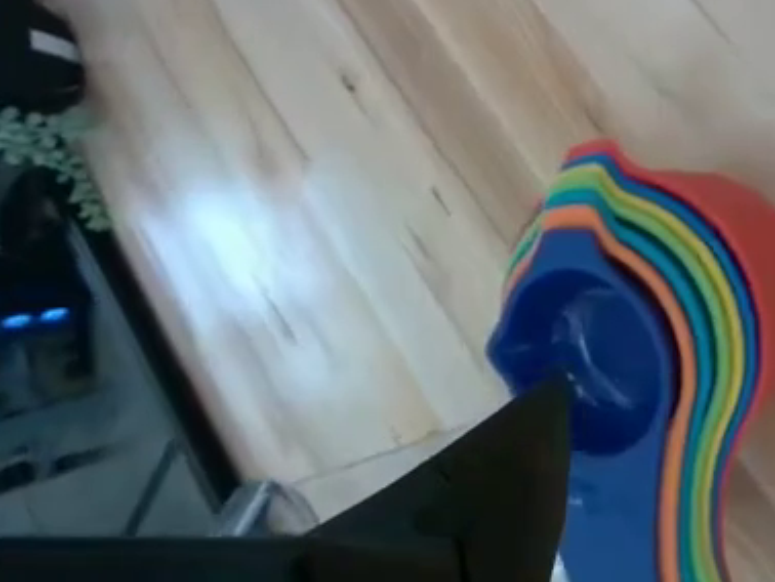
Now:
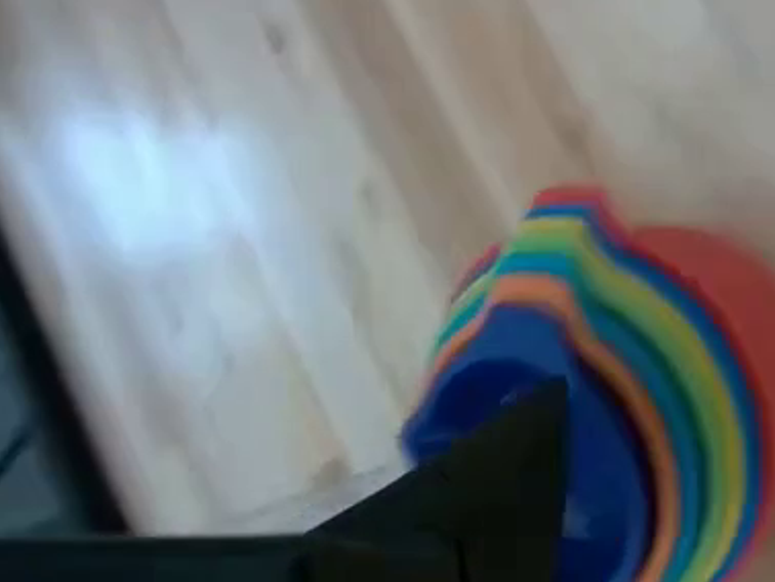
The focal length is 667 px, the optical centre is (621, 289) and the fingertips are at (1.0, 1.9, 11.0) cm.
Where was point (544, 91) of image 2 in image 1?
[565, 81]
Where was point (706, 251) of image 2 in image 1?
[707, 185]
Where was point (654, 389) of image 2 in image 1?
[668, 275]
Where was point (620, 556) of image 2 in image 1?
[652, 414]
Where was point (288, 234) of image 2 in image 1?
[374, 245]
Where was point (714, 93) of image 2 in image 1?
[701, 60]
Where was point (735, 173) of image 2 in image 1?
[727, 122]
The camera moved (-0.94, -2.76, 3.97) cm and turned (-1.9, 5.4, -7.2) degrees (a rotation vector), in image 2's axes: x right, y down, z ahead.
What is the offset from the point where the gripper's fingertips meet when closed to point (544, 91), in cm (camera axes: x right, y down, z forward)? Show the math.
Match in image 1: (565, 81)
Lens distortion: small
With the camera's turn undone = (565, 81) rotated by (1.9, -5.4, 7.2) degrees = (529, 45)
Parallax in y = 45 - 91 = -46 px
Pixels from centre = 45 - 289 = -244 px
Depth = (focal length * move down - pixels from centre * move ahead) / parallax = (667 * (-2.76) - (-244) * 3.97) / (-46) = (-1840.92 - (-968.68)) / (-46) = -872.24 / (-46) = 19.0 cm
Right of the camera = (x - centre x) * depth / focal length = (544 - 621) * 19.0 / 667 = -2.2 cm
Down from the camera = (y - centre y) * depth / focal length = (91 - 289) * 19.0 / 667 = -5.6 cm
From the fingertips = (right, down, depth) - fingertips = (-2.2, -5.6, 19.0) - (1.0, 1.9, 11.0) = (-3.2, -7.5, 8.0) cm
If I closed now, would that point be between the fingertips? no
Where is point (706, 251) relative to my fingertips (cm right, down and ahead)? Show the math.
Match in image 1: (707, 185)
Lens distortion: small
With the camera's turn undone = (707, 185) rotated by (1.9, -5.4, 7.2) degrees = (658, 171)
Parallax in y = 171 - 251 = -80 px
Pixels from centre = 171 - 289 = -118 px
Depth = (focal length * move down - pixels from centre * move ahead) / parallax = (667 * (-2.76) - (-118) * 3.97) / (-80) = (-1840.92 - (-468.46)) / (-80) = -1372.46 / (-80) = 17.2 cm
Right of the camera = (x - centre x) * depth / focal length = (706 - 621) * 17.2 / 667 = 2.2 cm
Down from the camera = (y - centre y) * depth / focal length = (251 - 289) * 17.2 / 667 = -1.0 cm
From the fingertips = (right, down, depth) - fingertips = (2.2, -1.0, 17.2) - (1.0, 1.9, 11.0) = (1.2, -2.9, 6.2) cm
If I closed now, would that point be between the fingertips? no
